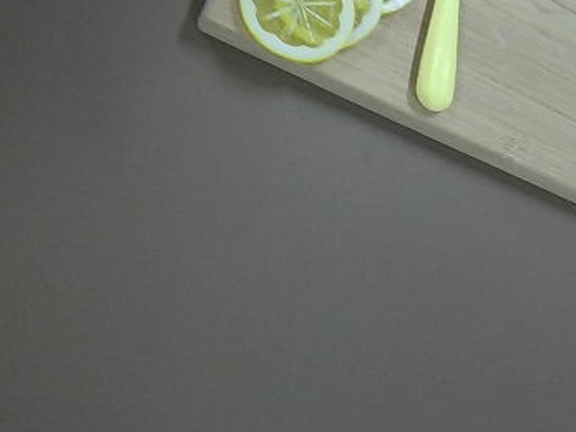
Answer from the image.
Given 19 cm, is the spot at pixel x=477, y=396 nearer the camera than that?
No.
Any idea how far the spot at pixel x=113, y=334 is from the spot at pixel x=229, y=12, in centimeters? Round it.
16 cm.
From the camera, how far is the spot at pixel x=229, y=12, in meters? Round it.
0.38 m.
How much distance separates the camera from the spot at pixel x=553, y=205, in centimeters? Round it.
45 cm.
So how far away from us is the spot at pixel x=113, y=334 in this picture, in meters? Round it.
0.36 m.
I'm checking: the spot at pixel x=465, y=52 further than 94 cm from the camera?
No.
